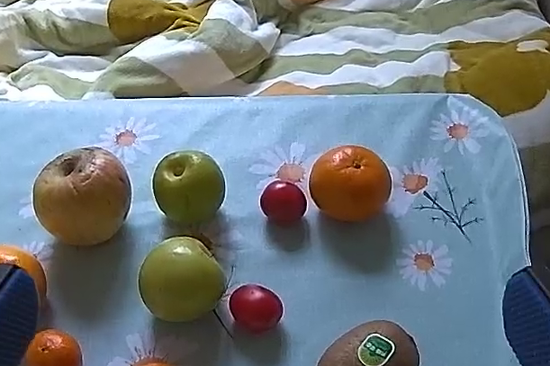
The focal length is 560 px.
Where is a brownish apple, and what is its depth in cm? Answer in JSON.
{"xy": [82, 194], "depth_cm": 35.3}
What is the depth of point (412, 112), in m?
0.486
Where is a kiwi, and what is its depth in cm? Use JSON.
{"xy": [367, 365], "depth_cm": 28.5}
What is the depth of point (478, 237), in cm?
38.5
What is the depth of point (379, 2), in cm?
95.9
